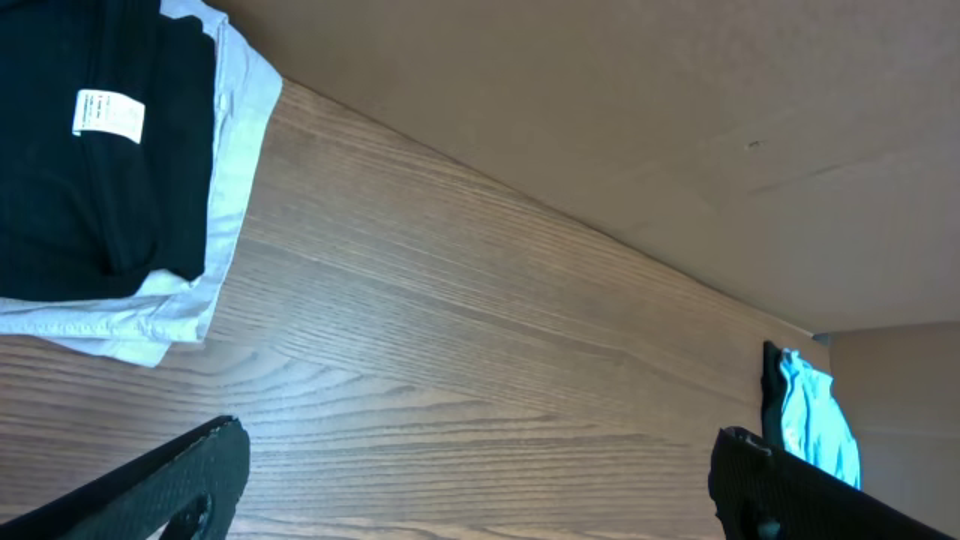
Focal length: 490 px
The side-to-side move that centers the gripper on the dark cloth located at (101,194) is 21.2 centimeters to the left.
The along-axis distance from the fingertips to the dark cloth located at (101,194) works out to 18.9 centimeters.
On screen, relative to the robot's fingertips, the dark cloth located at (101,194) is higher.
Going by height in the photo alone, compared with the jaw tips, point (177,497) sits lower.
